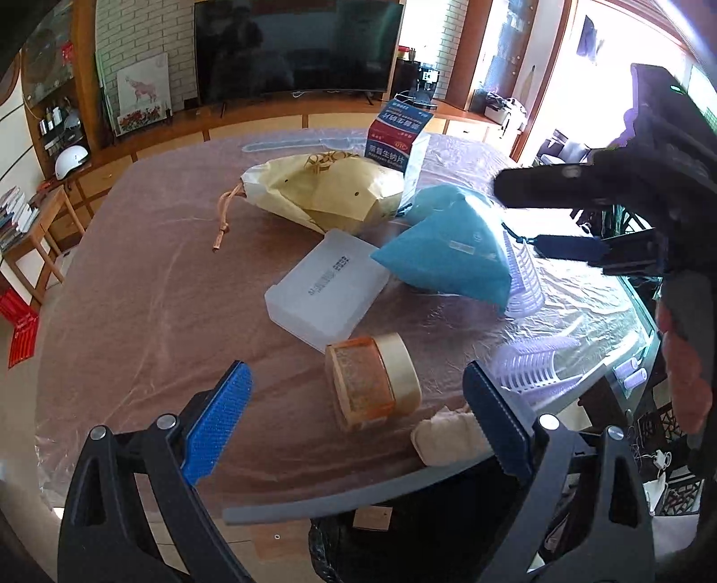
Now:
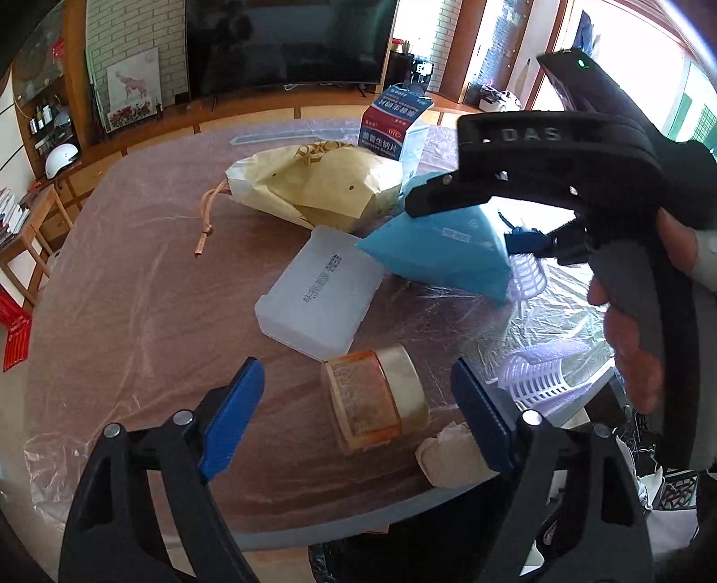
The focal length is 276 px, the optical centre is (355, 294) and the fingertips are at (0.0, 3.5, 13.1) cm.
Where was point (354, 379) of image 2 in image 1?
[354, 361]
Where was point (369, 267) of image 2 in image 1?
[374, 268]
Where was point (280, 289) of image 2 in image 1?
[290, 283]
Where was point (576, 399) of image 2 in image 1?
[567, 392]
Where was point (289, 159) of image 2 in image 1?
[300, 167]
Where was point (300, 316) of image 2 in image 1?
[307, 307]
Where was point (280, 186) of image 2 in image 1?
[291, 191]
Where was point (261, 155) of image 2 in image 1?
[273, 162]
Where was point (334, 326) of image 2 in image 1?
[337, 317]
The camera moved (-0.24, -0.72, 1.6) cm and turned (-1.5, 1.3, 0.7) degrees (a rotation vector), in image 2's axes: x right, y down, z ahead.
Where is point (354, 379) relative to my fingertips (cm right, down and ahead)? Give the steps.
Same point in image 1: (354, 361)
Lens distortion: small
With the camera's turn undone = (354, 361) rotated by (1.5, -1.3, -0.7) degrees = (349, 353)
Shift in y = 353 - 379 = -26 px
Pixels from centre = 353 - 294 = 59 px
Depth = (focal length × move down - pixels from centre × move ahead) / shift = (276 × (-0.72) - 59 × 1.6) / (-26) = (-198.72 - 94.4) / (-26) = -293.12 / (-26) = 11.3 cm
Right of the camera = (x - centre x) × depth / focal length = (354 - 355) × 11.3 / 276 = 0.0 cm
Down from the camera = (y - centre y) × depth / focal length = (379 - 294) × 11.3 / 276 = 3.5 cm
From the fingertips = (right, down, depth) - fingertips = (0.0, 3.5, 11.3) - (0.0, 3.5, 13.1) = (0.0, 0.0, -1.8) cm
If I closed now, would that point be between the fingertips? yes
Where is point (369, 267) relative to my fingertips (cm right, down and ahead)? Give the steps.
Same point in image 1: (374, 268)
Lens distortion: small
With the camera's turn undone = (374, 268) rotated by (1.5, -1.3, -0.7) degrees = (367, 261)
Shift in y = 261 - 267 = -6 px, too small to triangulate
Depth by eye ≈ 16.4 cm
Right of the camera = (x - centre x) × depth / focal length = (369 - 355) × 16.4 / 276 = 0.8 cm
Down from the camera = (y - centre y) × depth / focal length = (267 - 294) × 16.4 / 276 = -1.6 cm
From the fingertips = (right, down, depth) - fingertips = (0.8, -1.6, 16.4) - (0.0, 3.5, 13.1) = (0.8, -5.1, 3.3) cm
If I closed now, would that point be between the fingertips? no
